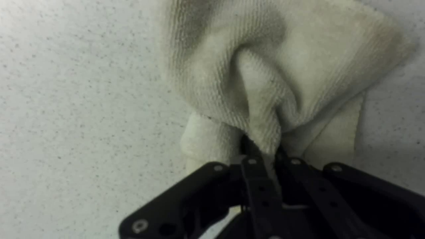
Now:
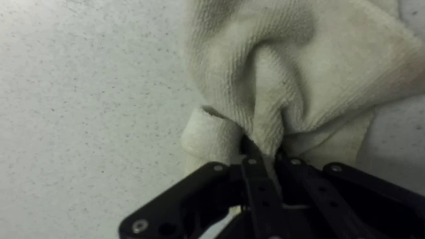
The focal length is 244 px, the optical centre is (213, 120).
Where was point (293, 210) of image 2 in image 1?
on the gripper
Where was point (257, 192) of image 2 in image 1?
on the gripper
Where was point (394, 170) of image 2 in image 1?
[397, 181]
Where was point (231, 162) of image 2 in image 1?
on the gripper
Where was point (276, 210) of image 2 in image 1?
on the gripper
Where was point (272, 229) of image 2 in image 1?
on the gripper
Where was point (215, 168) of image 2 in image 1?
on the gripper
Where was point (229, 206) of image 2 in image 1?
on the gripper
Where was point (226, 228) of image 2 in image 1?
on the gripper
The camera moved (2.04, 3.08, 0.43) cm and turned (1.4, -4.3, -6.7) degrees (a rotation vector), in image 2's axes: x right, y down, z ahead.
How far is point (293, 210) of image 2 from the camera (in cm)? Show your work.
Same point in image 1: it moves with the camera, so can't triangulate
Depth by eye ≈ 9.4 cm
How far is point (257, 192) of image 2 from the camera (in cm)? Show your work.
Same point in image 1: it moves with the camera, so can't triangulate
Depth by eye ≈ 9.5 cm
